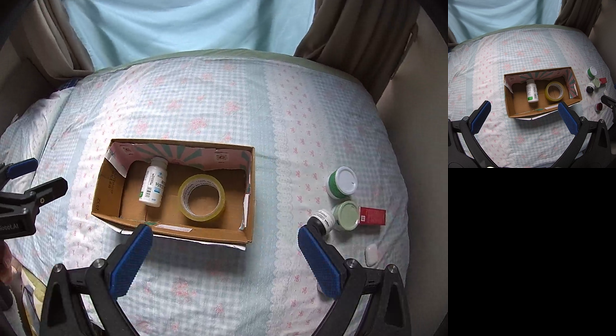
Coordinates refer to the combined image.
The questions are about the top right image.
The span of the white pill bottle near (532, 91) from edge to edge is 1.9 inches.
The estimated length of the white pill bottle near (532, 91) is 4.3 inches.
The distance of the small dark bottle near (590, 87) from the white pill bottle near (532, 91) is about 13.9 inches.
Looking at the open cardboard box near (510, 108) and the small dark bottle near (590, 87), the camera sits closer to the open cardboard box.
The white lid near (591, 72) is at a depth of 14.6 inches.
